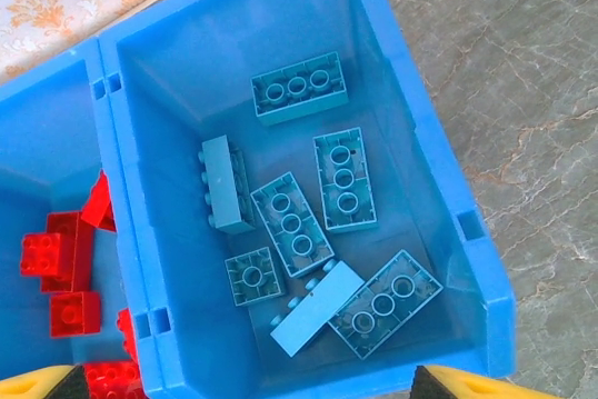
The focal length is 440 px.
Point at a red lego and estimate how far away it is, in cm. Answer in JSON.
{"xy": [76, 311], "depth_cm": 32.5}
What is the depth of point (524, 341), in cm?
25.3
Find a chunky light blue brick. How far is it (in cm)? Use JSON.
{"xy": [401, 289], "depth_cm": 25.7}
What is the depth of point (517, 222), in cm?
26.5
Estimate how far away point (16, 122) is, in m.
0.292
